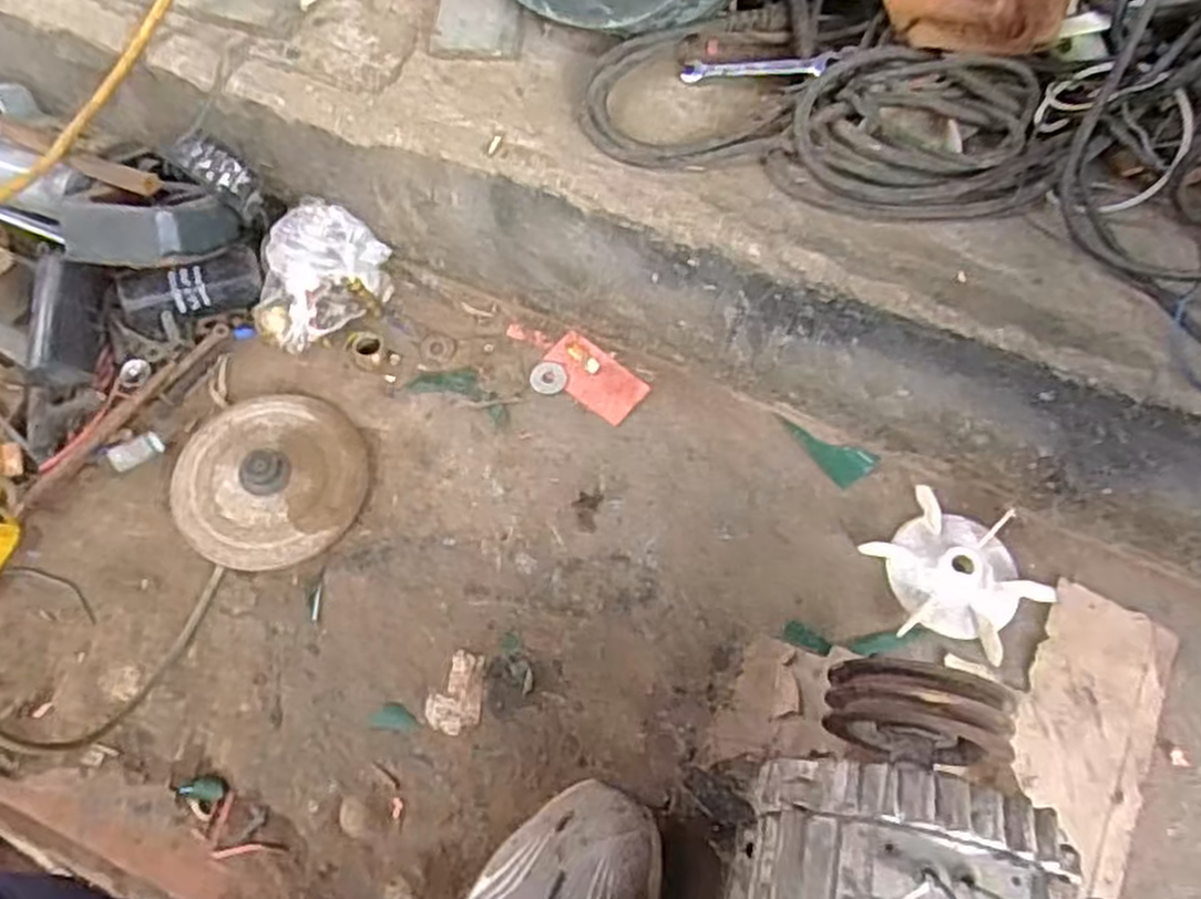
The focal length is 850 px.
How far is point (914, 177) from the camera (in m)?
0.557
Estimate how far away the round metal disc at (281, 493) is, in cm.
65.8
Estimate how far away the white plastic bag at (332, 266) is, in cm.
71.5
